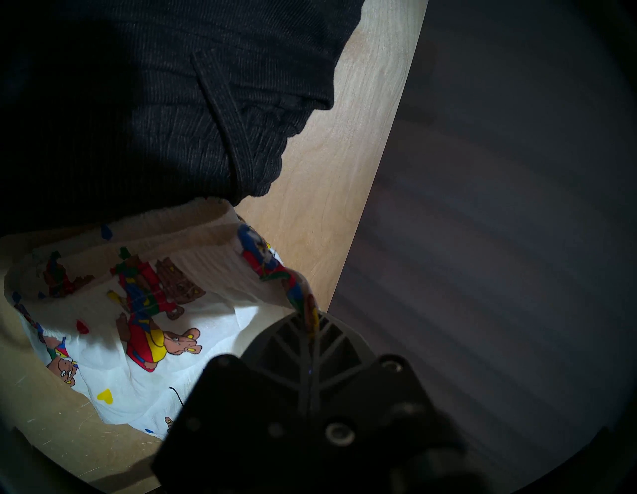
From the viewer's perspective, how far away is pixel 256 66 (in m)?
0.099

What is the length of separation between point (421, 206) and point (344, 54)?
0.684m

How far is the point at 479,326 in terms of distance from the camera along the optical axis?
28.27 inches

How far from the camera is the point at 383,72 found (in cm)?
19.5

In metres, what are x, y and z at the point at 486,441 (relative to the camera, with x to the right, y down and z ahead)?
(0.708, 0.797, 0.774)

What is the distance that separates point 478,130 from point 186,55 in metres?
0.738

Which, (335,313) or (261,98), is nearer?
(261,98)

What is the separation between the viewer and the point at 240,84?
0.324 ft

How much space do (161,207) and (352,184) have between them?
0.189 m

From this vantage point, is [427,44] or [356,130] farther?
[427,44]

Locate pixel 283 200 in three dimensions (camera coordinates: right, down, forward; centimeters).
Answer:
(-2.5, -3.7, 19.8)

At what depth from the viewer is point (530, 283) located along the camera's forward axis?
58.5cm

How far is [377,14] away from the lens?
15.3 centimetres

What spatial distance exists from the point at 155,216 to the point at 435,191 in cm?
76.1

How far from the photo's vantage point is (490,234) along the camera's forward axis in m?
0.636

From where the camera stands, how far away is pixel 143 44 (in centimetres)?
6.9

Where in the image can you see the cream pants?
[144,311]
